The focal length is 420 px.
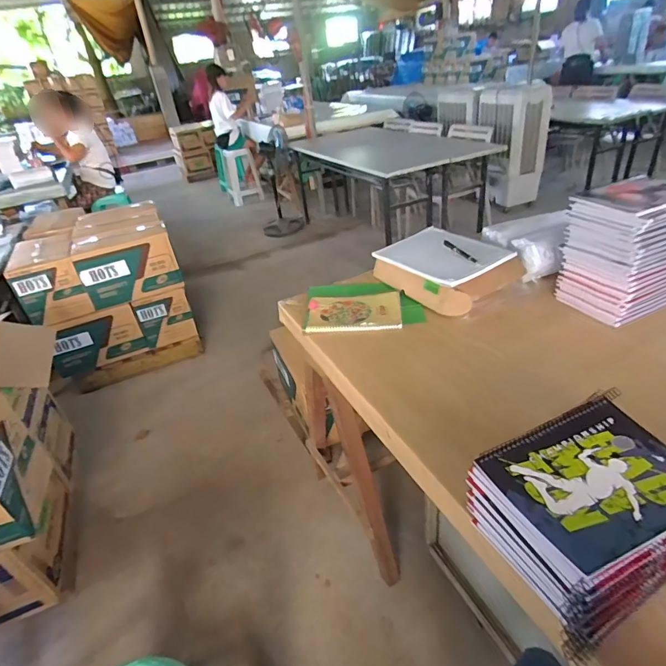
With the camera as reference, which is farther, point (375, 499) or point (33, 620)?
point (33, 620)

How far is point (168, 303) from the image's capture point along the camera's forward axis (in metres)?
2.601

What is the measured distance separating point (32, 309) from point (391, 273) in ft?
7.205

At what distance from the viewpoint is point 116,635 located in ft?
4.536

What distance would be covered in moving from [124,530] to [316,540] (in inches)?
31.85

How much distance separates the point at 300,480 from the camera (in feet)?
6.074

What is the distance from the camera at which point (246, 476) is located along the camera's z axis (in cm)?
194.5

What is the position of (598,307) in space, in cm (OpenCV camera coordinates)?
(58.0, -5.5, 92.3)

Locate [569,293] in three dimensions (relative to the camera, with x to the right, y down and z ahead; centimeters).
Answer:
(54.6, -9.2, 97.5)

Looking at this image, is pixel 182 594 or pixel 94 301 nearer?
pixel 182 594

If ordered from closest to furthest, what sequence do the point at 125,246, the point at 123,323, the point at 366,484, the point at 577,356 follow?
1. the point at 577,356
2. the point at 366,484
3. the point at 125,246
4. the point at 123,323

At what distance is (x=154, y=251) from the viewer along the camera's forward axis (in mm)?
2395

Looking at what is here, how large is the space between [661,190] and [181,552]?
1857 mm

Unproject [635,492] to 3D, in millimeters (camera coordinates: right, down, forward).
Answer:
(309, 163, 431)

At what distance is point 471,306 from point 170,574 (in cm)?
143.3

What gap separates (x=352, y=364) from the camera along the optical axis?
34.64 inches

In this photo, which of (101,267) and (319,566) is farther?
(101,267)

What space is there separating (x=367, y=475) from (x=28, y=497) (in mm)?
999

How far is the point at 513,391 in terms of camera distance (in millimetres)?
745

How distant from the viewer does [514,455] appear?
1.584 feet

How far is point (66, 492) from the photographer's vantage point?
1685mm

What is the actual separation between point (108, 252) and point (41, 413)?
0.988 metres

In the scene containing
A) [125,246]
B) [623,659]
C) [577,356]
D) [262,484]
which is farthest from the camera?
[125,246]
